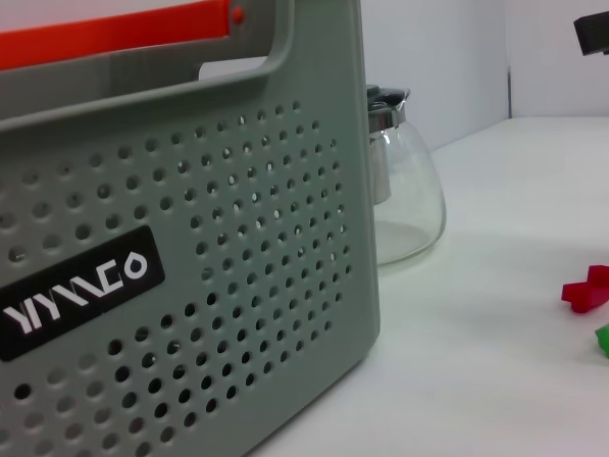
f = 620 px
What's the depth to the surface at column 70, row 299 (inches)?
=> From where the picture was taken, the surface at column 70, row 299 is about 7.6 in away.
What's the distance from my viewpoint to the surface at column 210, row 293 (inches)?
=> The surface at column 210, row 293 lies at roughly 9.2 in from the camera.
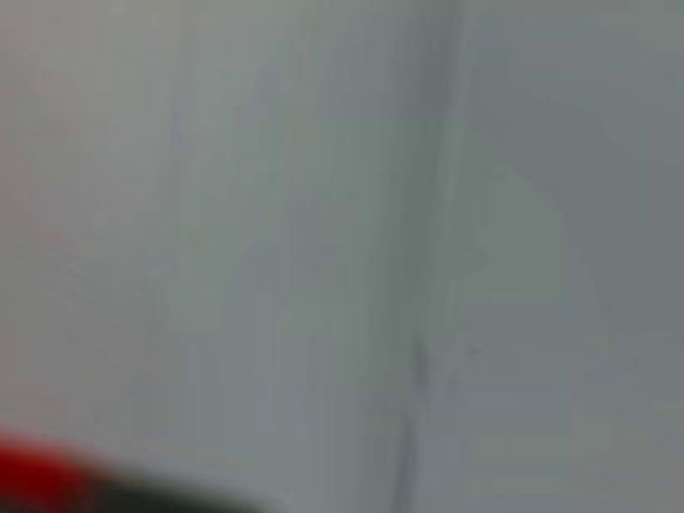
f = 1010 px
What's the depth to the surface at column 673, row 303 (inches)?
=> From where the picture was taken, the surface at column 673, row 303 is about 35.0 in away.
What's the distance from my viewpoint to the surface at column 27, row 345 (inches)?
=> The surface at column 27, row 345 lies at roughly 22.1 in from the camera.
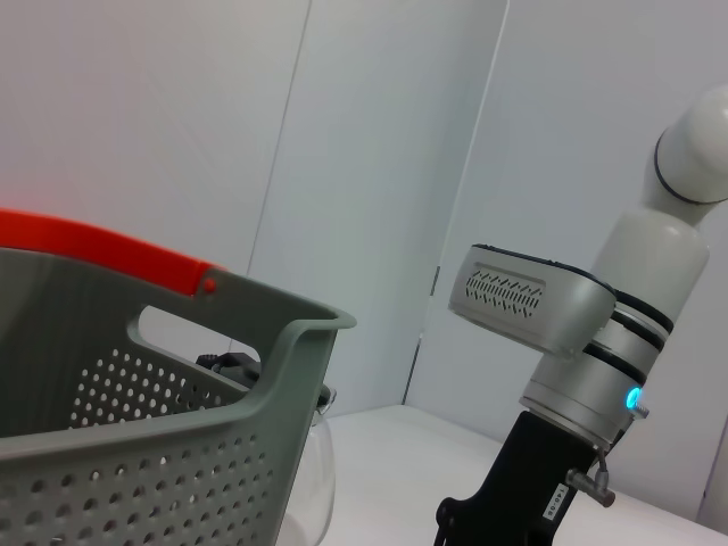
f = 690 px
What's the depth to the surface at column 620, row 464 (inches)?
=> From where the picture was taken, the surface at column 620, row 464 is about 34.3 in away.
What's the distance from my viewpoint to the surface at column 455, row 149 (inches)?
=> The surface at column 455, row 149 lies at roughly 37.5 in from the camera.
